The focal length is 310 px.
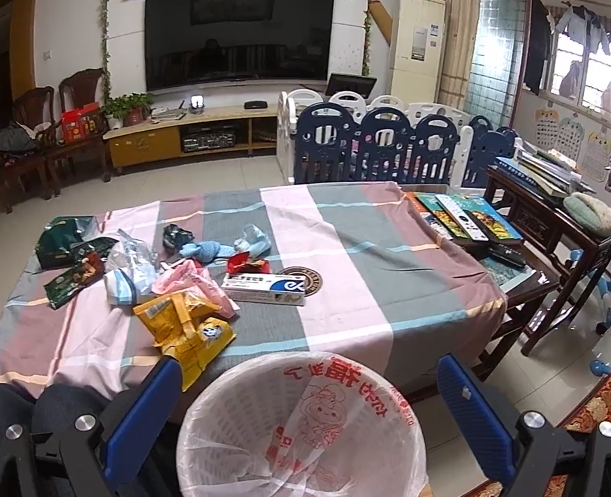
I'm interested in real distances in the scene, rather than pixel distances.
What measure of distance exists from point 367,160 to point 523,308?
1368 millimetres

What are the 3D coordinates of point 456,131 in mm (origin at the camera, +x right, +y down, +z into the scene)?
(1010, -808, 1788)

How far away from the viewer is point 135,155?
2172 millimetres

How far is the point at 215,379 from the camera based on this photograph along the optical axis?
0.373m

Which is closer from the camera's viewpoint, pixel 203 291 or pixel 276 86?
pixel 203 291

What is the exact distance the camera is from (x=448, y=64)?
2.351 m

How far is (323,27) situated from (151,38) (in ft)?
5.073

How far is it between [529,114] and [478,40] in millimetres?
1273

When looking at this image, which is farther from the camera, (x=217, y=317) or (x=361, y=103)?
(x=361, y=103)

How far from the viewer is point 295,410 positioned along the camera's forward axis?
42.1 centimetres

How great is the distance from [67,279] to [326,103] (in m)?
1.534

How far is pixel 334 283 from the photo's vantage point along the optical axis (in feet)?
1.736

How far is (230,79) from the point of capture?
2410mm

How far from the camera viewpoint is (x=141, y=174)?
2.245 metres

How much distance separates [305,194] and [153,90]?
2366mm

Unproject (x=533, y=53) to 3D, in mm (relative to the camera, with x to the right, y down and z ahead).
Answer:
(2293, -2063, 1993)

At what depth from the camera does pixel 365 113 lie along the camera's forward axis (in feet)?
5.720

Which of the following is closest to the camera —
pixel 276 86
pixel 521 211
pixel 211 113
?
pixel 521 211

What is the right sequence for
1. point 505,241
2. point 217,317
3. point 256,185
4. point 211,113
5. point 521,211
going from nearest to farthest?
point 217,317
point 505,241
point 521,211
point 256,185
point 211,113

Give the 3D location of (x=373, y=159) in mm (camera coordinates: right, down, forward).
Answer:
(417, -560, 1830)

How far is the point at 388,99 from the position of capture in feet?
8.050

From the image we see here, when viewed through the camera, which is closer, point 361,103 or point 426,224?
point 426,224

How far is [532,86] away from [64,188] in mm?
4868
